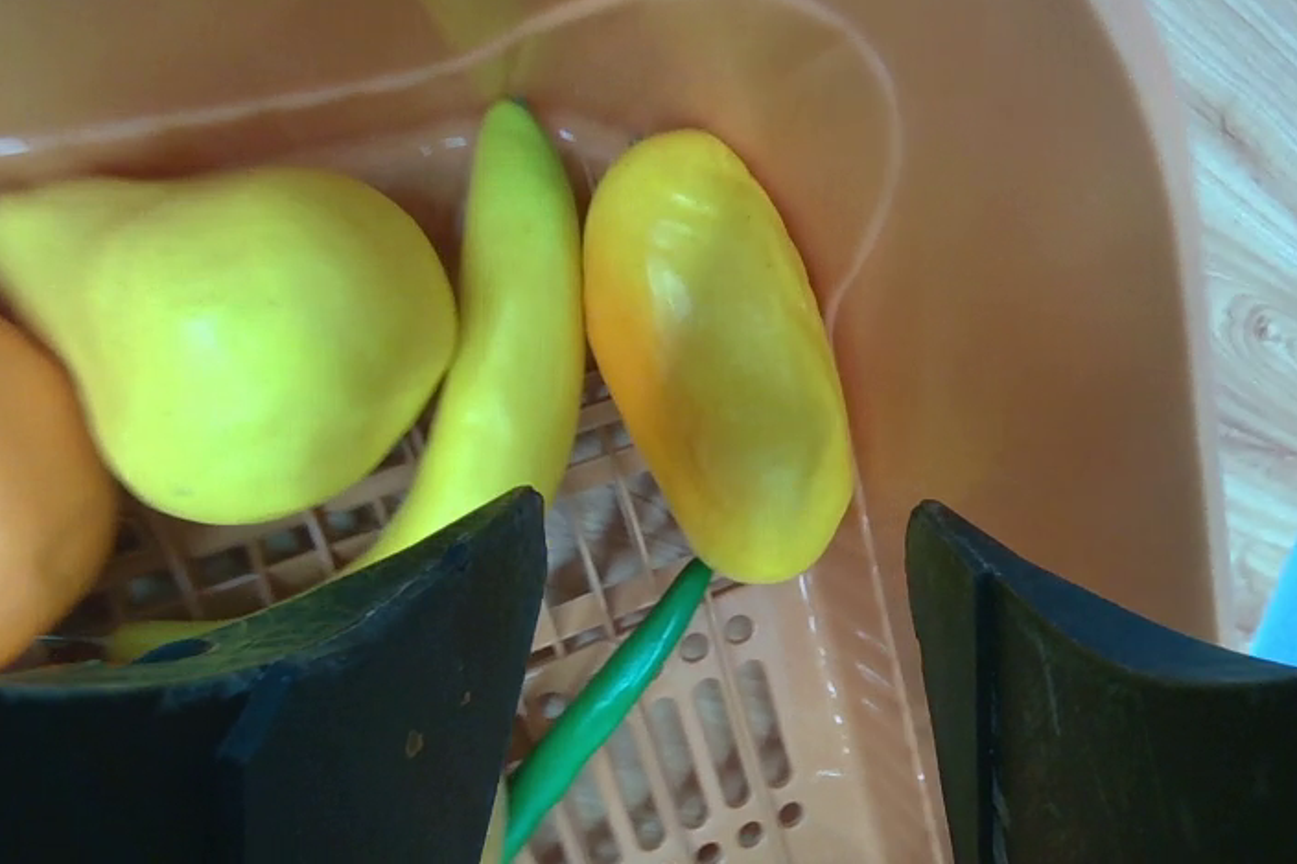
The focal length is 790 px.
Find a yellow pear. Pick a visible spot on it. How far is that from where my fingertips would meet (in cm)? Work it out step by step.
Where the fingertips would meet: at (723, 513), depth ≈ 14.9 cm
Yellow pear: at (233, 297), depth ≈ 13.6 cm
Forward = object depth - fingertip depth = 13.6 - 14.9 = -1.3 cm
Right of the fingertips ≈ -8.5 cm
Down from the fingertips ≈ -3.9 cm
Distance = √(forward² + right² + down²) = √((-1.3)² + (-8.5)² + (-3.9)²) = 9.4 cm
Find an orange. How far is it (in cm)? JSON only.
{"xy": [48, 494], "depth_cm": 14.3}
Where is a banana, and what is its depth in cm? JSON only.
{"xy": [505, 420], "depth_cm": 17.9}
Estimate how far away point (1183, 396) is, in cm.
12.0
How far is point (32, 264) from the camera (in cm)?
14.5
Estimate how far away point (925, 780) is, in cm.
24.7
